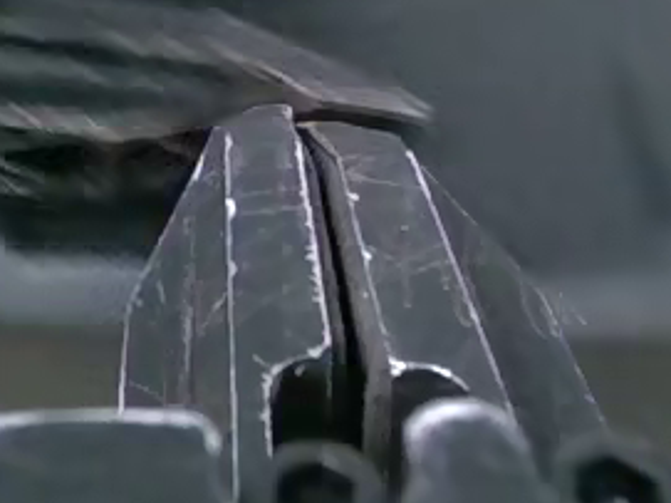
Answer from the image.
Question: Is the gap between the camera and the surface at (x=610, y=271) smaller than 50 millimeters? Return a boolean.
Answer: false

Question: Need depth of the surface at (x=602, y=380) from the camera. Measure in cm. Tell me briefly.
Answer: The distance between the lens and the surface at (x=602, y=380) is 11.9 centimeters.

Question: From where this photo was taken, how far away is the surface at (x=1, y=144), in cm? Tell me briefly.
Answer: The depth of the surface at (x=1, y=144) is 11.5 centimeters.

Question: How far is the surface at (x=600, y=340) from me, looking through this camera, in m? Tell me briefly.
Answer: Relative to the camera, the surface at (x=600, y=340) sits at a depth of 0.116 meters.

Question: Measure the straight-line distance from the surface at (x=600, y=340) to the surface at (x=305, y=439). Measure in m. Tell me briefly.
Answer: Measured in 3D, the distance from the surface at (x=600, y=340) to the surface at (x=305, y=439) is 0.059 meters.

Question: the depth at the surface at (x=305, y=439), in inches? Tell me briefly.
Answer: From the viewpoint of this photo, the surface at (x=305, y=439) is 2.6 inches away.

